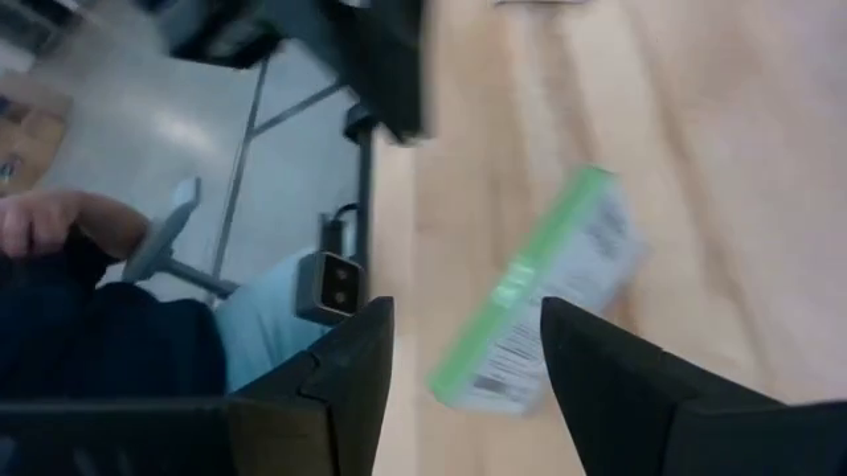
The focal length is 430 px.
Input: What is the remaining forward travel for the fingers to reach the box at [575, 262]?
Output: 7.6 cm from the fingertips.
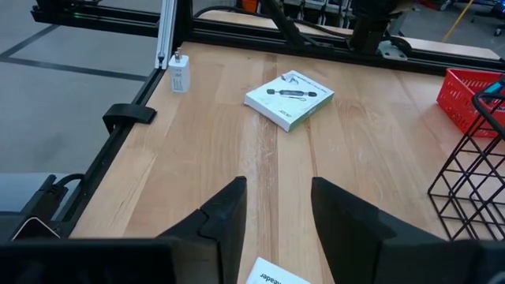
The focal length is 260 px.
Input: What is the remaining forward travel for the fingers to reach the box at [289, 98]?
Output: 27.8 cm from the fingertips.
